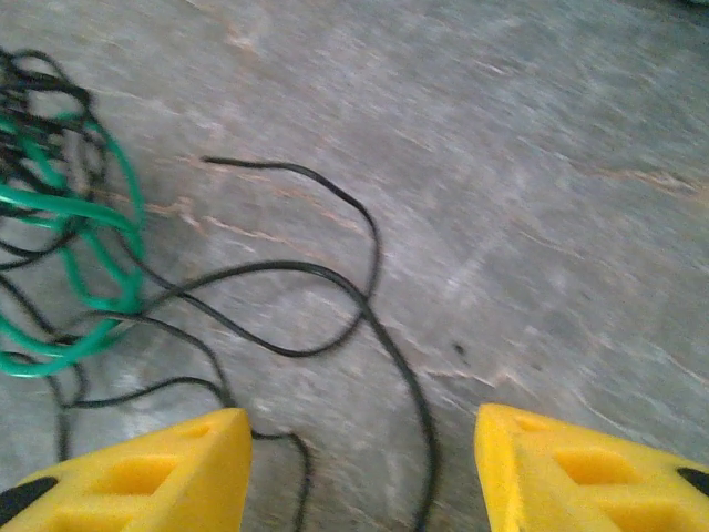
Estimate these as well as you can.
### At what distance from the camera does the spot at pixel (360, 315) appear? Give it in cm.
I'd estimate 11.3 cm.

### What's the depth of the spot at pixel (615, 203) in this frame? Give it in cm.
Close to 11.2 cm.

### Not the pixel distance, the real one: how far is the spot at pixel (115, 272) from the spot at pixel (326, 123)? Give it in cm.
Roughly 7.9 cm.

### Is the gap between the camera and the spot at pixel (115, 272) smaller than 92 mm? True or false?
false

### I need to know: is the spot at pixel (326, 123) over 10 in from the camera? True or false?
false

